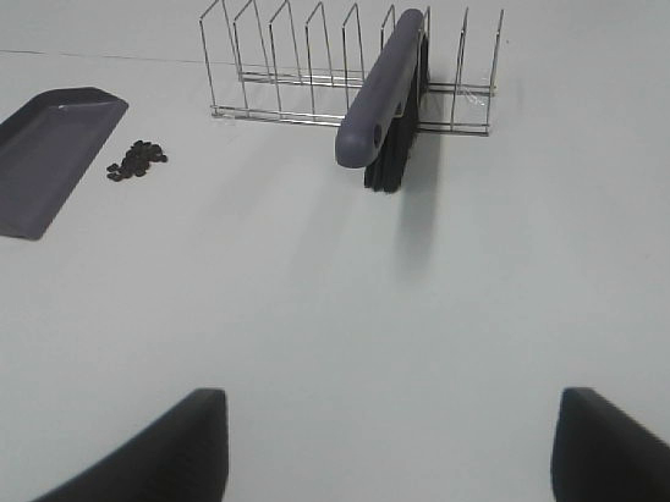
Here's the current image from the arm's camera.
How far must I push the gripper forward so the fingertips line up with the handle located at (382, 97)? ~36.4cm
